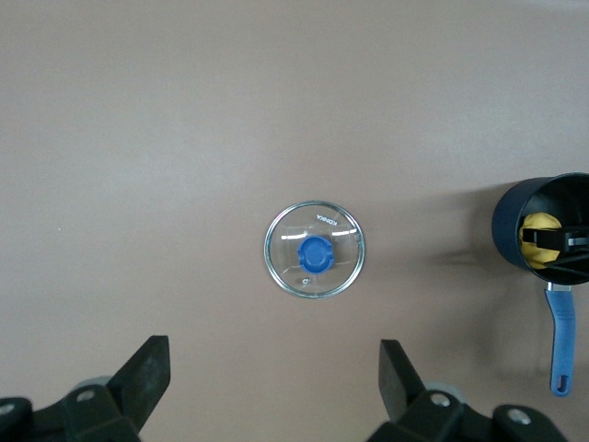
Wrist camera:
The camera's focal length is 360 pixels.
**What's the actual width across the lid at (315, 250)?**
The lid at (315, 250) measures 6.7 inches across.

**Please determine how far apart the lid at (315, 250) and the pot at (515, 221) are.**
In the real scene, the lid at (315, 250) and the pot at (515, 221) are separated by 12.0 inches, point to point.

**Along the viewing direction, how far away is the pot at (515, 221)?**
From the viewpoint of this photo, the pot at (515, 221) is 21.0 inches away.

